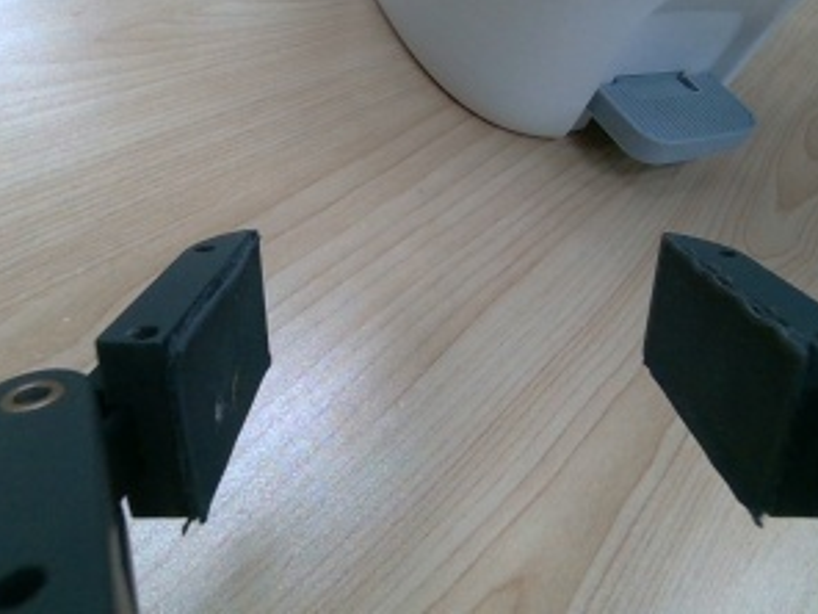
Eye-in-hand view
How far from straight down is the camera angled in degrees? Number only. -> 36
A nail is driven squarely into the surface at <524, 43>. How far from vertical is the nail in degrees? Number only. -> 88
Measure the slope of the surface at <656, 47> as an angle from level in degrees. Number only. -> 83
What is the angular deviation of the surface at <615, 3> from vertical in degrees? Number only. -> 6
